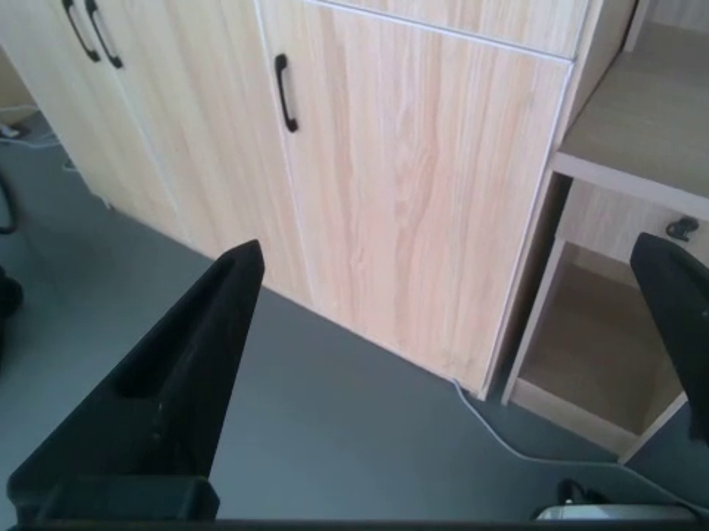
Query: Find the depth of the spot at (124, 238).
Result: 1.368 metres
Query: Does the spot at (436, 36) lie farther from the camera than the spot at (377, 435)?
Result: no
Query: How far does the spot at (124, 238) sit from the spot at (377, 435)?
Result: 0.867 metres
